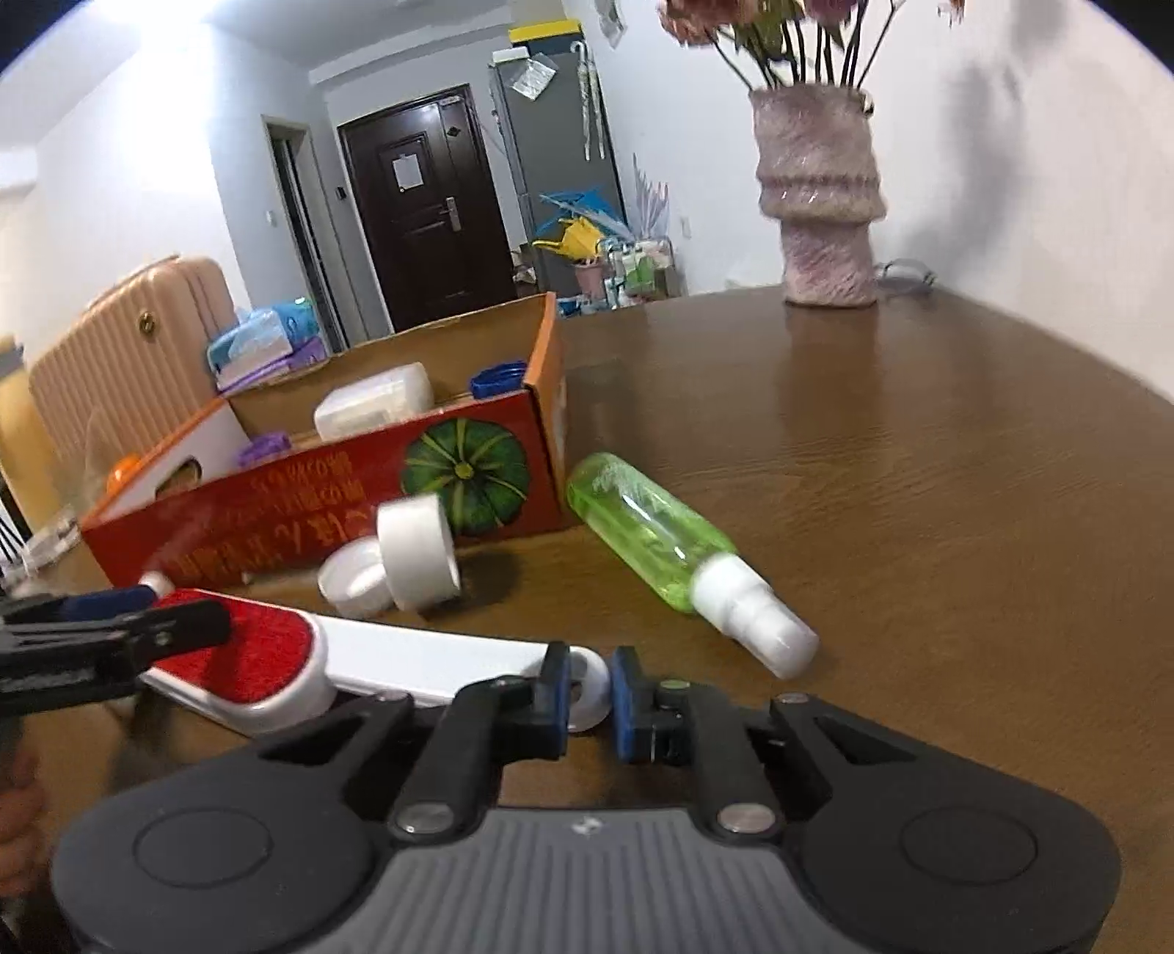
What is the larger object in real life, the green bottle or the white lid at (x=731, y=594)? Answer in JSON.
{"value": "green bottle"}
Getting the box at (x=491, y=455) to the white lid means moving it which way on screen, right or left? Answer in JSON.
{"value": "right"}
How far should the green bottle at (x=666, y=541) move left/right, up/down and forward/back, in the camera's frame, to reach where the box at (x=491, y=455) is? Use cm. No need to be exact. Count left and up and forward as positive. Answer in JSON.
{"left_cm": 7, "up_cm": 4, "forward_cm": 4}
